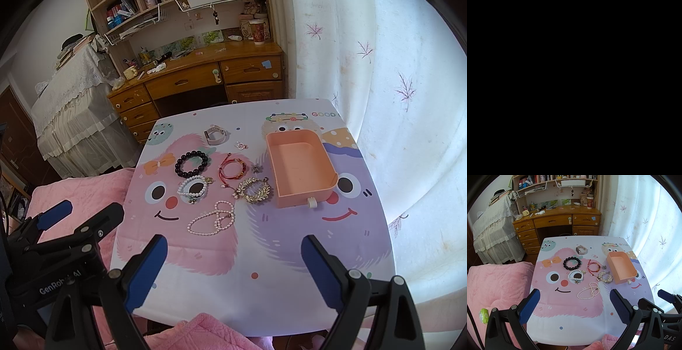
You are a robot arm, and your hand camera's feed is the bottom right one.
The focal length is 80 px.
The camera is separated from the empty orange tray near (621,266) by 42.1 cm.
Out of the cartoon-printed cloth near (569,316) and the watch near (581,251), closest to the camera is the cartoon-printed cloth.
In camera coordinates, the wooden desk near (558,220) has a depth of 88.5 cm.
The range from the camera to the spot at (554,243) is 55.6 cm.
Of the spot at (527,249) and the spot at (582,277), the one with the larger depth is the spot at (527,249).
Of the spot at (509,230) and the spot at (526,246), the more distant from the viewpoint is the spot at (526,246).
The spot at (534,226) appears at a camera distance of 91.5 cm.
